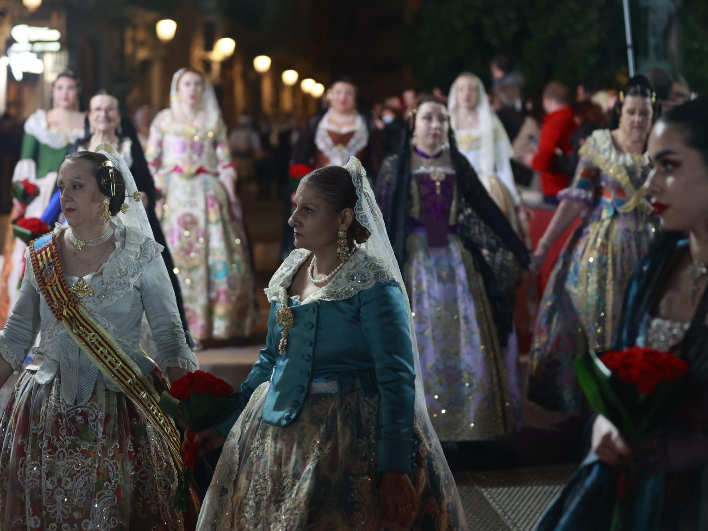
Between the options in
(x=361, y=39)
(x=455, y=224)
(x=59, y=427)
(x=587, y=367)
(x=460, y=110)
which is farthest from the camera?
(x=361, y=39)

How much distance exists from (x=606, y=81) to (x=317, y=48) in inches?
924

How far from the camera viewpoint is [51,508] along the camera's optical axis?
3.03 m

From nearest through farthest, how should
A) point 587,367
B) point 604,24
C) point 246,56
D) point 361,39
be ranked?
point 587,367 < point 604,24 < point 246,56 < point 361,39

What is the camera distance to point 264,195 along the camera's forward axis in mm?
23162

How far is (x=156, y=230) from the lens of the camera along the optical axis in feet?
13.9

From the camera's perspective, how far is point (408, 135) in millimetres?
5082

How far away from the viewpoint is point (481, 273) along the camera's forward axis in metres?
5.00

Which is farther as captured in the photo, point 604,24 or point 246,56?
point 246,56

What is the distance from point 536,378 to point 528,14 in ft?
31.8

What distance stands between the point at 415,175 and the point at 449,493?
2.53 m

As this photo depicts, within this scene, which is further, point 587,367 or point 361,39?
point 361,39

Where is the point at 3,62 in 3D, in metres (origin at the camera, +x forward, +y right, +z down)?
(16.19, -5.91, -3.42)

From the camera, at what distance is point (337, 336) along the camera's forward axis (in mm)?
2755

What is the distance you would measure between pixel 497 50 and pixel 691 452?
13442mm

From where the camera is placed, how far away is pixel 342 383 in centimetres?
274

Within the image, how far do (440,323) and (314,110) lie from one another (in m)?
27.4

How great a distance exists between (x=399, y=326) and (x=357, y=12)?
36738 mm

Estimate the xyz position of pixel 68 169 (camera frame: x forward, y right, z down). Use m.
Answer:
(3.22, -0.96, -0.32)

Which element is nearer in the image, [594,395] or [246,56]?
[594,395]

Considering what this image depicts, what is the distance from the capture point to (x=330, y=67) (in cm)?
3762

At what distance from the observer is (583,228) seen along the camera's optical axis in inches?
218

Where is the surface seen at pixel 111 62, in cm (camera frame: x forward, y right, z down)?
(1969, -495, -415)
